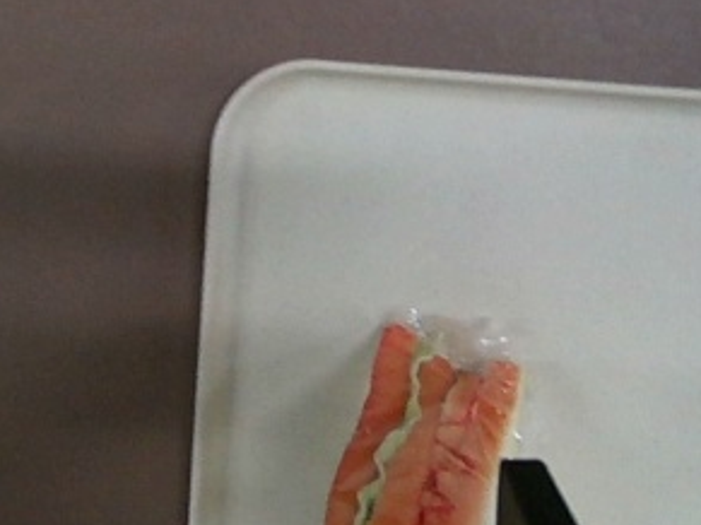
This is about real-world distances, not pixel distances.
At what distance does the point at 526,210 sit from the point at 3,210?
19.1 centimetres

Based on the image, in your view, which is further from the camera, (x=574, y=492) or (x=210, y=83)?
(x=574, y=492)

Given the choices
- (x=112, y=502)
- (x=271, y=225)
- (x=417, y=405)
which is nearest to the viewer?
(x=417, y=405)

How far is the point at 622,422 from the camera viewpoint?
0.35 meters

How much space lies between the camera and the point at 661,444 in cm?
34.7

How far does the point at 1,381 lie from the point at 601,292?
0.737 feet

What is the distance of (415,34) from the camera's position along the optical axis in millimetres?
324

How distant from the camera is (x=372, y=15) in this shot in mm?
323

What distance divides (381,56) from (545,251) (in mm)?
90

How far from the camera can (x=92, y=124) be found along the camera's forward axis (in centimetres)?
33.4

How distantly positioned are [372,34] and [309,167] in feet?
0.17

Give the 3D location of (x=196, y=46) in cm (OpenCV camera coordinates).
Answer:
(-5.5, -7.7, 32.7)

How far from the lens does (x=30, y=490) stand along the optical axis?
0.36 metres

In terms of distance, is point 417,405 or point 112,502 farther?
point 112,502

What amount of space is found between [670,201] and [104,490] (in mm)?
234

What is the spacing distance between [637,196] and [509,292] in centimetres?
5.6

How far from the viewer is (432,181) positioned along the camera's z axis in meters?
0.33

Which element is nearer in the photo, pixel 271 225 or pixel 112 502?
pixel 271 225

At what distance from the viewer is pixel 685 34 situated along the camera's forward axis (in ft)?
1.05

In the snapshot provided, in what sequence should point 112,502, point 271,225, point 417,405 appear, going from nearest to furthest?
point 417,405
point 271,225
point 112,502

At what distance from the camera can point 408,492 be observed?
0.926ft

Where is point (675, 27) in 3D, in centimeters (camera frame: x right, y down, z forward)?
(11.2, -8.1, 32.0)

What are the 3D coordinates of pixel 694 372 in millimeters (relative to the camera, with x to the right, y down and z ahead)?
(122, 38, 342)
